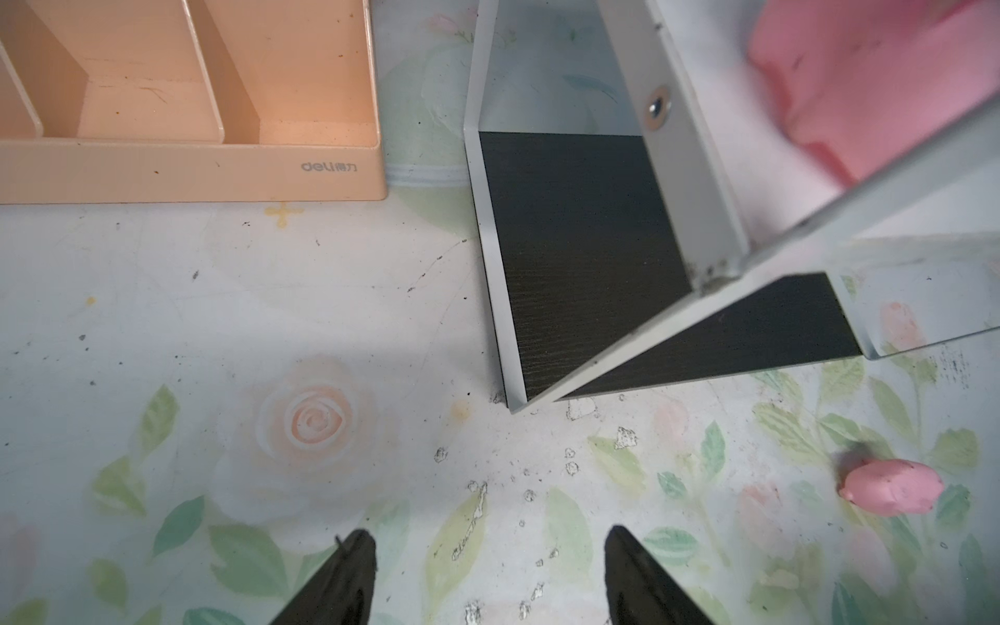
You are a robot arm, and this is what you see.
The horizontal and vertical correction to target the peach file organizer at [164, 100] is 0.19 metres to the left and 0.11 metres up.
The fingertips would draw even with the pink pig at [890, 487] after a forward move of 0.09 metres.
The sideways correction needed to align the end effector with the pink pig at [890, 487] is 0.26 metres to the right.
Along the gripper's pointing direction, the peach file organizer at [164, 100] lies ahead of the fingertips by 0.18 metres.
